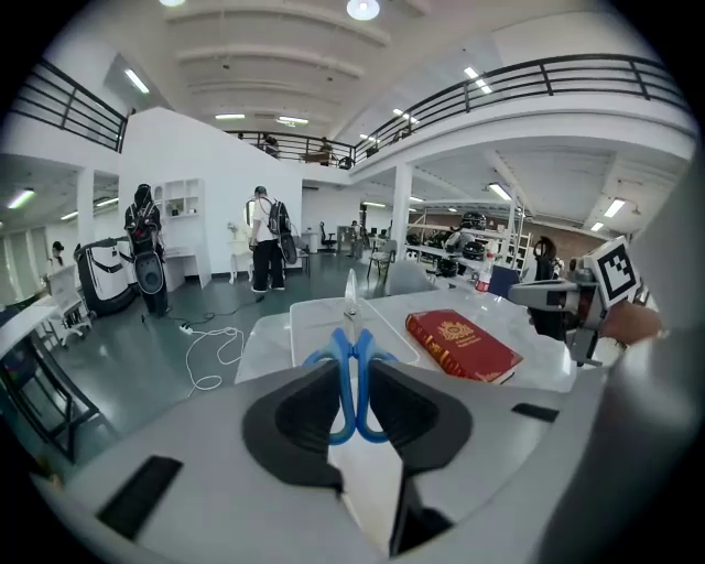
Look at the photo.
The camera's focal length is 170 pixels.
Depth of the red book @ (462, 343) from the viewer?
That's 34 cm.
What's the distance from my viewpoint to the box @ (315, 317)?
About 36 cm from the camera.
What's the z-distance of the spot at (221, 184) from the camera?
226 cm.
